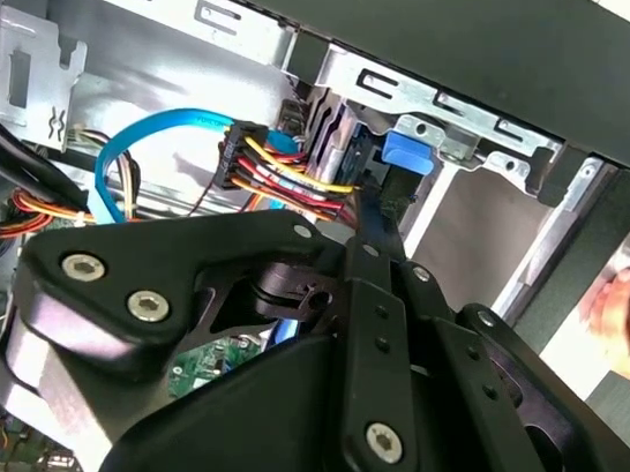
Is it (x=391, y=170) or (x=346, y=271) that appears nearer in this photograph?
(x=346, y=271)

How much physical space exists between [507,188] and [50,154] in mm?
270

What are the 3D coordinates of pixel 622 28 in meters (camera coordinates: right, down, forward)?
(0.086, -0.058, 0.125)

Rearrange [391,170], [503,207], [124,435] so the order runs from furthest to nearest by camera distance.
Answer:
[503,207] > [391,170] > [124,435]

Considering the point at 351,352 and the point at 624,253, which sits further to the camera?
the point at 624,253

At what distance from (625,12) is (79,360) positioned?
0.359m

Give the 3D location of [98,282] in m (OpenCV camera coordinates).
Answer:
(-0.034, 0.007, 0.073)

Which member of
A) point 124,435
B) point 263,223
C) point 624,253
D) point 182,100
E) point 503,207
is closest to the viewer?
point 124,435

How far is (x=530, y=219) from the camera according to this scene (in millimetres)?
190

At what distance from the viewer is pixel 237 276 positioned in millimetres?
100

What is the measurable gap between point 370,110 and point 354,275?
0.075 m

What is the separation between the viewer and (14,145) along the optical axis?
0.187 metres

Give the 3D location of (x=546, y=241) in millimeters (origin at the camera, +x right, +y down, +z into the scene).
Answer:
(84, 2, 162)

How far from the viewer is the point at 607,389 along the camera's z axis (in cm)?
169.5

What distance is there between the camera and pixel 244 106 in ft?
0.973

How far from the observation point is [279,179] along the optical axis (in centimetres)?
15.8

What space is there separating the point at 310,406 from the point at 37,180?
7.36 inches

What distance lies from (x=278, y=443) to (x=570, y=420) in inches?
2.51

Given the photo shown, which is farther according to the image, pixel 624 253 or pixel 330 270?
pixel 624 253

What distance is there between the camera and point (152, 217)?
329 mm

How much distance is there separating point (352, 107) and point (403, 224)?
0.158 feet

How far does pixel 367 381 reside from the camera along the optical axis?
7.2cm

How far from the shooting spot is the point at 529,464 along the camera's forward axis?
0.069 meters
